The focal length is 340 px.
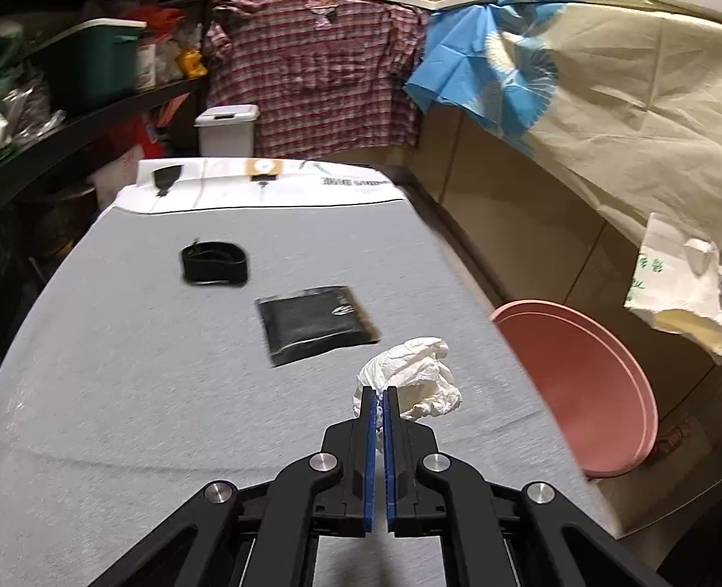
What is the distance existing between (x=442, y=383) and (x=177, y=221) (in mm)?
391

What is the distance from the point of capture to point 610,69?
12.78 inches

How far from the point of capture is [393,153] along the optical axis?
1.31m

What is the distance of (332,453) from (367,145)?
4.248 ft

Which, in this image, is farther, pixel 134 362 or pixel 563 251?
pixel 563 251

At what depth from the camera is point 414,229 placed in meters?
0.40

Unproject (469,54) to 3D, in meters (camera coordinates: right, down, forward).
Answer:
(0.282, -0.661, 0.715)

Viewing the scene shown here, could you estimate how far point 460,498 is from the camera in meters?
0.06

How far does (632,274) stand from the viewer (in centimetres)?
39.6

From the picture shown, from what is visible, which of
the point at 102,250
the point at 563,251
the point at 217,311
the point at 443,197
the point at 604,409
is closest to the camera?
the point at 217,311

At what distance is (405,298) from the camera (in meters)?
0.31

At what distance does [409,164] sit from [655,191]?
108.3 cm

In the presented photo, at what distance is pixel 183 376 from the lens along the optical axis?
8.39 inches

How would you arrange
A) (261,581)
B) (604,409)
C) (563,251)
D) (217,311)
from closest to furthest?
(261,581) < (217,311) < (604,409) < (563,251)

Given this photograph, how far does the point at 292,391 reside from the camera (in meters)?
0.22

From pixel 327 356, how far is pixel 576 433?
1.347ft

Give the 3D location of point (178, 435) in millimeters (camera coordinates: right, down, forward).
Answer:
(-118, 88, 177)

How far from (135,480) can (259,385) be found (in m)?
0.11

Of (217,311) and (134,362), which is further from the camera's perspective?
(217,311)

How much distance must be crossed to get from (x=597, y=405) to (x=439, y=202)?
0.84m

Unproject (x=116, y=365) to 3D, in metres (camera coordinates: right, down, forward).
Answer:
(-0.191, 0.052, 0.206)

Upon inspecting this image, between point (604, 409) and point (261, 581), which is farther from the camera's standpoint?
point (604, 409)

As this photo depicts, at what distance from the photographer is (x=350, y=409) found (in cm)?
21.3
